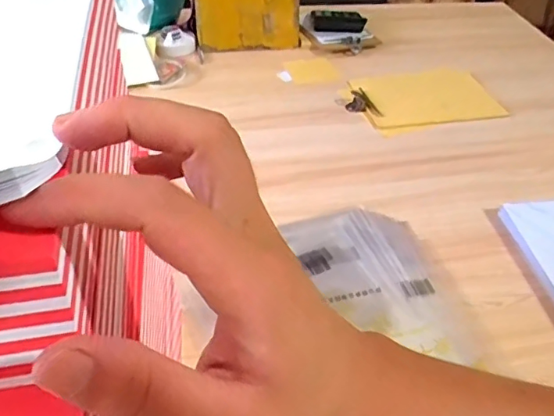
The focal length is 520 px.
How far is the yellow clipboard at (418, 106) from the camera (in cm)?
98.8
